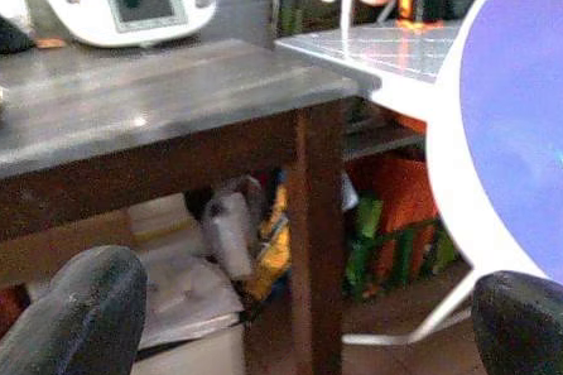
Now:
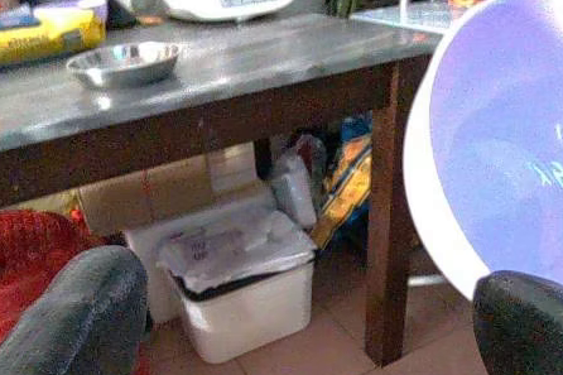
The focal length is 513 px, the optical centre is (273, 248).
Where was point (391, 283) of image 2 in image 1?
[320, 360]
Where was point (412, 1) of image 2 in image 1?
[354, 24]
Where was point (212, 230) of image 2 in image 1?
hidden
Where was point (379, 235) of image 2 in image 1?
[302, 306]
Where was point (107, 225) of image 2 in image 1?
[4, 278]
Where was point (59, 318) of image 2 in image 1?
on the gripper
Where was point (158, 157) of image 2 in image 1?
out of view
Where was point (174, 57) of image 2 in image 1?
out of view
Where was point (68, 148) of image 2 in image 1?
out of view
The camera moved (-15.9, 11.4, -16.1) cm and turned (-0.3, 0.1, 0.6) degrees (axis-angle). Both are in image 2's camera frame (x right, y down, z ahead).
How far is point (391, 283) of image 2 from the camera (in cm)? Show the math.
Same point in image 1: (320, 360)
Lens distortion: small
Corrected for the turn = (320, 360) rotated by (0.3, -0.1, -0.6) degrees = (320, 357)
Disparity in y = 357 - 283 = 74 px
Pixels from centre = 357 - 248 = 109 px
Depth = (focal length * move down - pixels from centre * move ahead) / disparity = (513 * 11.4 - 109 * (-16.1)) / 74 = (5848.2 - (-1754.9)) / 74 = 7603.1 / 74 = 102.7 cm
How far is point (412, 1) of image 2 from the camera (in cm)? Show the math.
Same point in image 1: (354, 24)
Lens distortion: small
Corrected for the turn = (354, 24) rotated by (0.3, -0.1, -0.6) degrees = (351, 20)
Disparity in x = 351 - 412 = -61 px
Pixels from centre = 351 - 273 = 78 px
Depth = (focal length * move right - pixels from centre * move ahead) / disparity = (513 * (-15.9) - 78 * (-16.1)) / (-61) = (-8156.7 - (-1255.8)) / (-61) = -6900.9 / (-61) = 113.1 cm
